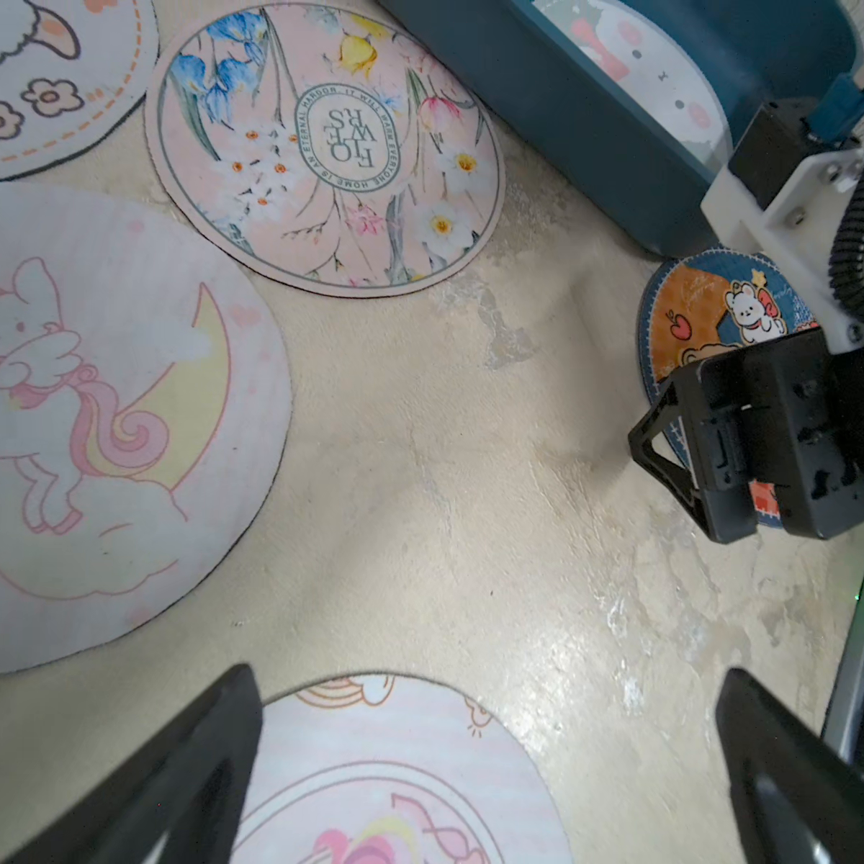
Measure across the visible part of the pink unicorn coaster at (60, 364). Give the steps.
Real size ≈ 17.2 cm
Edge pixels: (61, 188), (61, 656)
Apparent size = 656 - 188 = 468 px
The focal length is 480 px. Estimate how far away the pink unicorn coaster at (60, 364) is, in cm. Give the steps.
Distance = focal length · real size / apparent size = 480 · 17.2 / 468 = 17.6 cm
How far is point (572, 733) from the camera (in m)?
0.21
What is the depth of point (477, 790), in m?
0.19
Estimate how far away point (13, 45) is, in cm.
20.8
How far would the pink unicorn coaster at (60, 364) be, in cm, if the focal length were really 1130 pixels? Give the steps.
Distance = focal length · real size / apparent size = 1130 · 17.2 / 468 = 41.5 cm
